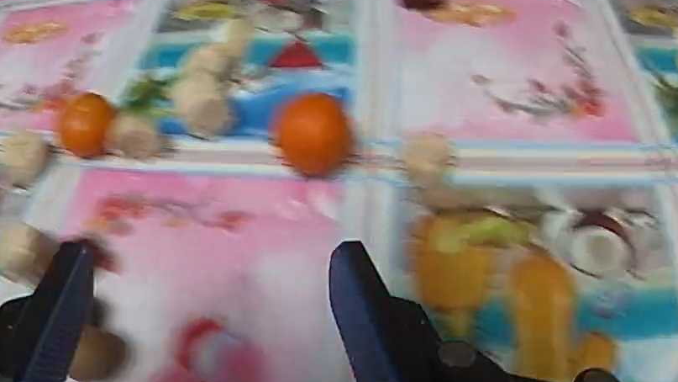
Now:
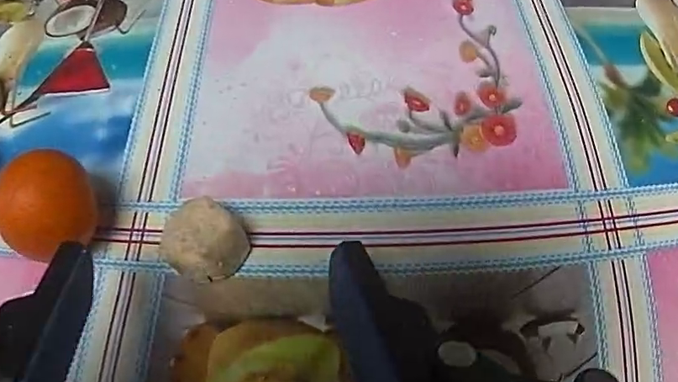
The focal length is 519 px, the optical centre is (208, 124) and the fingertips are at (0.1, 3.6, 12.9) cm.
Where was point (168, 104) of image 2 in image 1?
[378, 81]
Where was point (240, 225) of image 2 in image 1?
[451, 154]
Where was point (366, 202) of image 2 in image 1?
[519, 143]
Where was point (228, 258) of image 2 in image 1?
[446, 173]
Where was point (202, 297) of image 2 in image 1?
[426, 198]
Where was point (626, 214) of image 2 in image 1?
[675, 161]
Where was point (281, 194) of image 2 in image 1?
[466, 137]
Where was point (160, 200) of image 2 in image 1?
[384, 139]
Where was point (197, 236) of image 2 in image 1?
[438, 157]
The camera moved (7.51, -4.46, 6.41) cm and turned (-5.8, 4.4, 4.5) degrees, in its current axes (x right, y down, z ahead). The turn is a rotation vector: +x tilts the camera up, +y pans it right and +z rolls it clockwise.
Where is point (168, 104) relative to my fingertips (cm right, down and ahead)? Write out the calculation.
Match in image 1: (378, 81)
Lens distortion: small
With the camera's turn undone = (378, 81) rotated by (5.8, -4.4, -4.5) degrees = (331, 17)
Disparity in x = 331 - 168 = 163 px
Pixels from centre = 331 - 208 = 123 px
Depth = (focal length * move right - pixels from centre * move ahead) / disparity = (519 * 7.51 - 123 * 6.41) / 163 = (3897.69 - 788.43) / 163 = 3109.26 / 163 = 19.1 cm
Right of the camera = (x - centre x) * depth / focal length = (168 - 208) * 19.1 / 519 = -1.5 cm
Down from the camera = (y - centre y) * depth / focal length = (104 - 124) * 19.1 / 519 = -0.7 cm
From the fingertips = (right, down, depth) - fingertips = (-1.5, -0.7, 19.1) - (0.1, 3.6, 12.9) = (-1.6, -4.3, 6.2) cm
If I closed now, would that point be between the fingertips? no
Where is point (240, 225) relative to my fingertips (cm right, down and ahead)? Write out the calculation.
Match in image 1: (451, 154)
Lens distortion: too large to triangulate
Depth by eye: about 13.7 cm
Right of the camera = (x - centre x) * depth / focal length = (240 - 208) * 13.7 / 519 = 0.8 cm
Down from the camera = (y - centre y) * depth / focal length = (225 - 124) * 13.7 / 519 = 2.7 cm
From the fingertips = (right, down, depth) - fingertips = (0.8, 2.7, 13.7) - (0.1, 3.6, 12.9) = (0.7, -0.9, 0.8) cm
If I closed now, would that point be between the fingertips? maybe
